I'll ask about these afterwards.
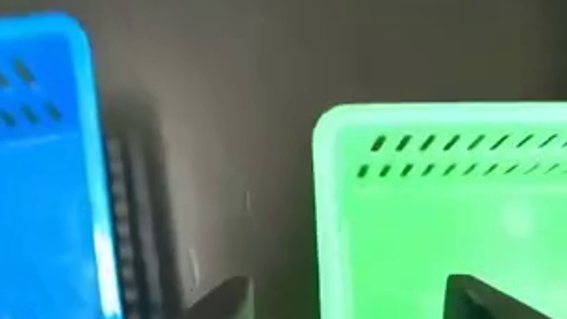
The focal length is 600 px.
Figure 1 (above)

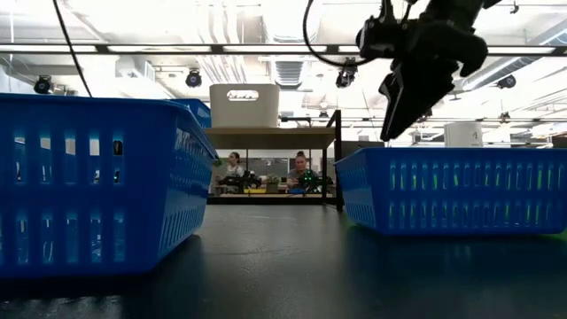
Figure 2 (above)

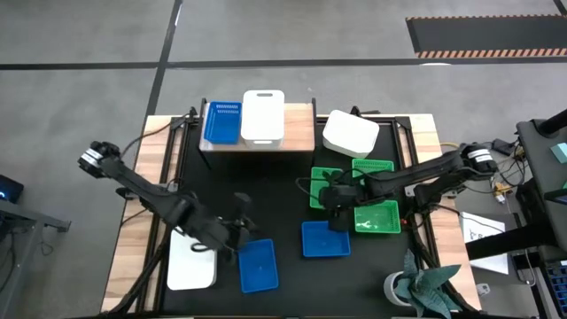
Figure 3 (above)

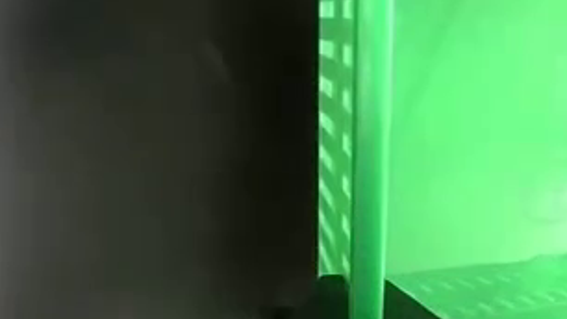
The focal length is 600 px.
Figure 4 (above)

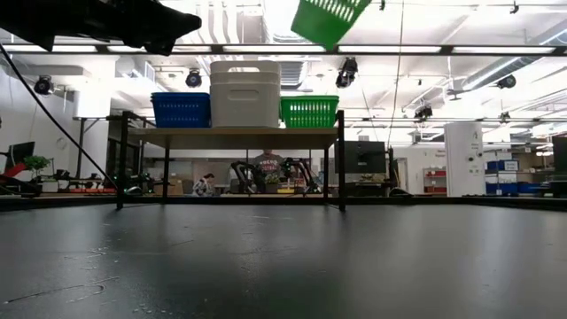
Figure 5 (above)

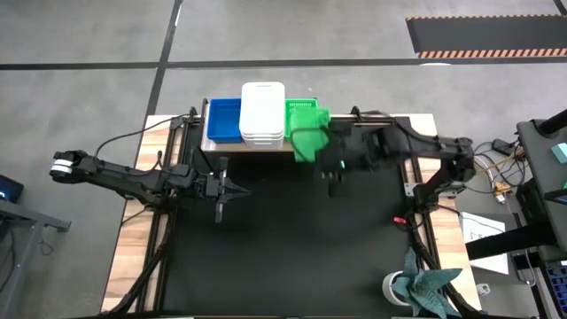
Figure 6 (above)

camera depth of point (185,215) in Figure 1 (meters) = 0.20
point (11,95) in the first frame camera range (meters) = 0.18
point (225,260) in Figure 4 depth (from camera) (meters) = 0.29
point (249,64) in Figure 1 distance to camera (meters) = 0.22
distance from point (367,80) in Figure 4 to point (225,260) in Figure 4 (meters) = 0.22
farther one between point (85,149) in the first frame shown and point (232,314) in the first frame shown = point (85,149) in the first frame shown
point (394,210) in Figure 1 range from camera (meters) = 0.21
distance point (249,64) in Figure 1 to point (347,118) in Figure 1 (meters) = 0.07
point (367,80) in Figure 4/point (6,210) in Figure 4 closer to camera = point (367,80) in Figure 4
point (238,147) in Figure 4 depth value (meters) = 0.28
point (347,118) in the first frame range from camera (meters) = 0.15
